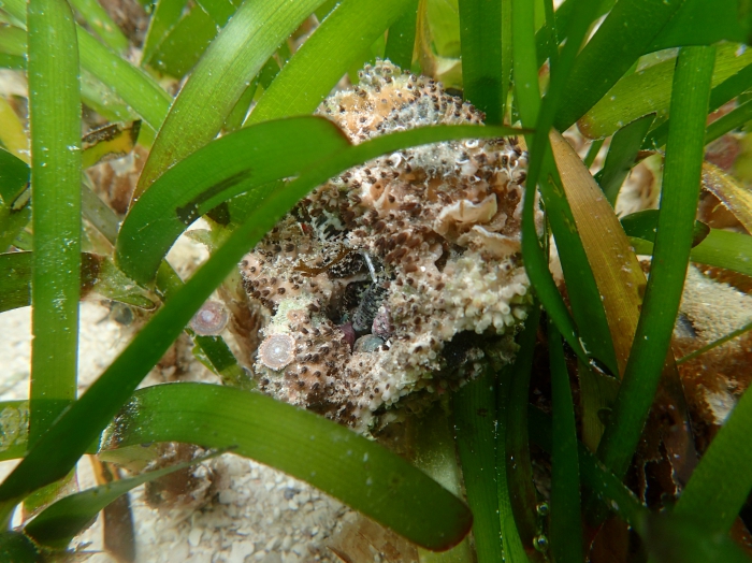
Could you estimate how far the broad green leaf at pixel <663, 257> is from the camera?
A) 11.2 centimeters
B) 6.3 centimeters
A) 11.2 centimeters
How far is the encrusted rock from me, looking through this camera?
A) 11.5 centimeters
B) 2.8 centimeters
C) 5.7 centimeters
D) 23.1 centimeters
A) 11.5 centimeters
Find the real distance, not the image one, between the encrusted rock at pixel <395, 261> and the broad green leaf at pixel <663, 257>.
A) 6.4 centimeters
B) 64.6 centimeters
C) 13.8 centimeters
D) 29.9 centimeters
A) 6.4 centimeters
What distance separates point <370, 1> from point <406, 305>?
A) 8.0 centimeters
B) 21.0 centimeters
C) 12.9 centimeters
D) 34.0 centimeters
A) 8.0 centimeters
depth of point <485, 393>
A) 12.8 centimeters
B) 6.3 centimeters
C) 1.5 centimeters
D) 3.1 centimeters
A) 12.8 centimeters
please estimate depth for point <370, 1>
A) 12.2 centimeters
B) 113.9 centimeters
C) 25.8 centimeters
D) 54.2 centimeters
A) 12.2 centimeters
